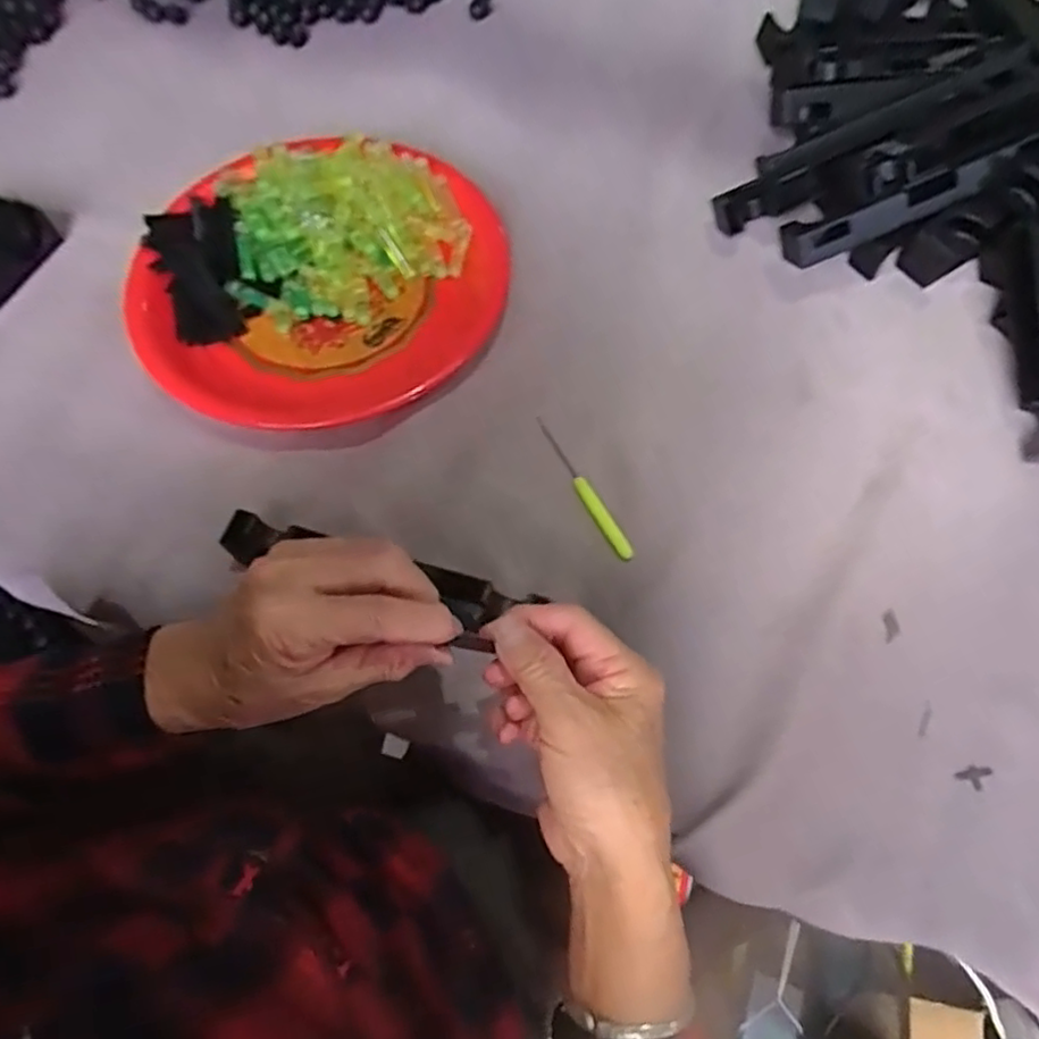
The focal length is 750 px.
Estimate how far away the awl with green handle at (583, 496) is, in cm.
47.1
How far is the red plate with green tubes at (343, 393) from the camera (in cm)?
51.8
